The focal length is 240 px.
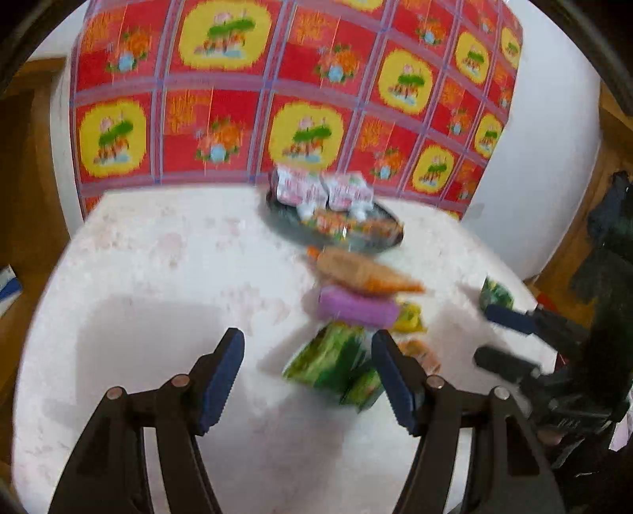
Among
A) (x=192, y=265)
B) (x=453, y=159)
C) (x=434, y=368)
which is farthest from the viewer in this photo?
(x=453, y=159)

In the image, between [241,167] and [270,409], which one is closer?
[270,409]

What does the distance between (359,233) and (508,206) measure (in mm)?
805

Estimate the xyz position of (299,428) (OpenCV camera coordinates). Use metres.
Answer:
(-0.004, 0.089, 0.115)

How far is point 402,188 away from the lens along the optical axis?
449 mm

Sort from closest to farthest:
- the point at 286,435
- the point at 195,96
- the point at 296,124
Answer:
the point at 286,435
the point at 195,96
the point at 296,124

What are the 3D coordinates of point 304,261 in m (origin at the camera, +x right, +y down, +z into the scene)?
(-0.002, -0.008, 0.227)

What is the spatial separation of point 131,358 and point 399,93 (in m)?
0.48

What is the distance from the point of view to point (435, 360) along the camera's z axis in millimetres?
148

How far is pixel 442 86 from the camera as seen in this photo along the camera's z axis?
0.978ft

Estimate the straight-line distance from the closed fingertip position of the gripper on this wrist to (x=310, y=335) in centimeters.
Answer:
3.8

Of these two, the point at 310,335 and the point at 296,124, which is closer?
the point at 310,335

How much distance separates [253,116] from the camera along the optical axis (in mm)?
280

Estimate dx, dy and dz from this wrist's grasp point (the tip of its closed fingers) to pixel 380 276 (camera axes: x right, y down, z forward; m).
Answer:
(0.048, -0.030, 0.022)

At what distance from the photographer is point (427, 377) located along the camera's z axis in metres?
0.07

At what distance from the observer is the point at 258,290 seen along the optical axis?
187mm

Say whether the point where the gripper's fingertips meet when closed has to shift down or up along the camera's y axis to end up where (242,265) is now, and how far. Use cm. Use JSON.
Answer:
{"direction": "up", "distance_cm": 3.8}

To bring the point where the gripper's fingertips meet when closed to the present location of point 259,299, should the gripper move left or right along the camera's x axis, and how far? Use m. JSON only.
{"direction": "left", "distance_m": 0.035}

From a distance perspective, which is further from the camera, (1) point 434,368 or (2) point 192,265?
(2) point 192,265

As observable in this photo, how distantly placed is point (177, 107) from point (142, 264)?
8.54 inches

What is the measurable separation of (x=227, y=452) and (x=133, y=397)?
60mm

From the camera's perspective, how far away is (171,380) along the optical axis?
0.242 ft

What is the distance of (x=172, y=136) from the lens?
0.842ft

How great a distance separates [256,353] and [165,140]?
0.989 feet

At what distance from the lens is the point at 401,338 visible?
18.0 centimetres

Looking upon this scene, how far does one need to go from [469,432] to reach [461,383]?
45 mm

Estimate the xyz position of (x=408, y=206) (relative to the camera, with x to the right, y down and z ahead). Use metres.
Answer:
(0.192, -0.119, 0.420)
